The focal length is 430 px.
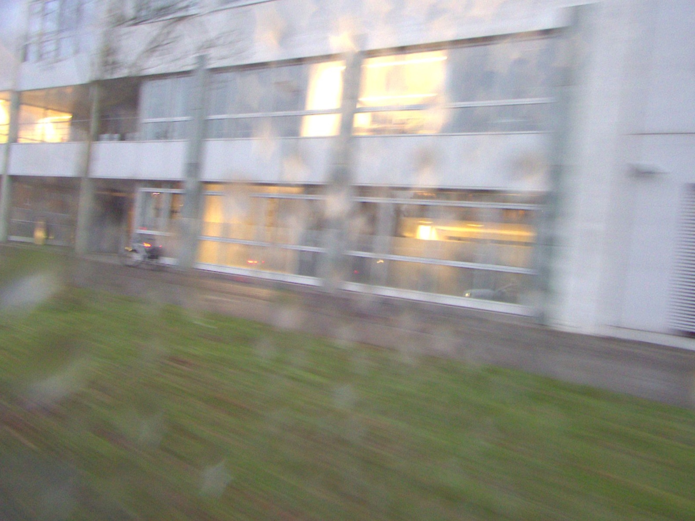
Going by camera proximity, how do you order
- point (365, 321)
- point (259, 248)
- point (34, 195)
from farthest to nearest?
point (34, 195)
point (259, 248)
point (365, 321)

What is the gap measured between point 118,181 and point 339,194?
9393mm

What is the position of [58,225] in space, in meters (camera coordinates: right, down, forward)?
(-14.20, -1.65, 21.10)

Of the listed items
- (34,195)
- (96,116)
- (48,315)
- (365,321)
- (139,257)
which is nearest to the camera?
(48,315)

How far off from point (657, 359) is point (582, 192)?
3.67m

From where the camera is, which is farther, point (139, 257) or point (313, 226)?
point (139, 257)

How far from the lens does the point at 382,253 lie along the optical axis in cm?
1145

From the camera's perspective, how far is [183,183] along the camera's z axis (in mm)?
14613

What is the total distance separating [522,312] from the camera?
32.7 feet

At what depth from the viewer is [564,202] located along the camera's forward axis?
9.37 meters

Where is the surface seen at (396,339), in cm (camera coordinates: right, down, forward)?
(72, 112, 628)

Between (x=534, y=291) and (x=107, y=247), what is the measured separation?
1790 cm

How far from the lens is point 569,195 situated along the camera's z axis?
9.37 meters

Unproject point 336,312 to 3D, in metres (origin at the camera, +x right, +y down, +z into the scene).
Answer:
(-0.21, 1.01, 8.57)

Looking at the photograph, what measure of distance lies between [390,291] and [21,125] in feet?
74.8

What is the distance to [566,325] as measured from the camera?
30.3ft

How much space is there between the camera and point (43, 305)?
6639 mm

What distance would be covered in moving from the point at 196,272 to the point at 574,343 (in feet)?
35.3

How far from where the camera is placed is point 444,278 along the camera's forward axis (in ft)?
35.4

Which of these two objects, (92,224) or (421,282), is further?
(92,224)

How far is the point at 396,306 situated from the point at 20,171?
57.5ft

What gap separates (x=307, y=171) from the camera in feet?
40.4
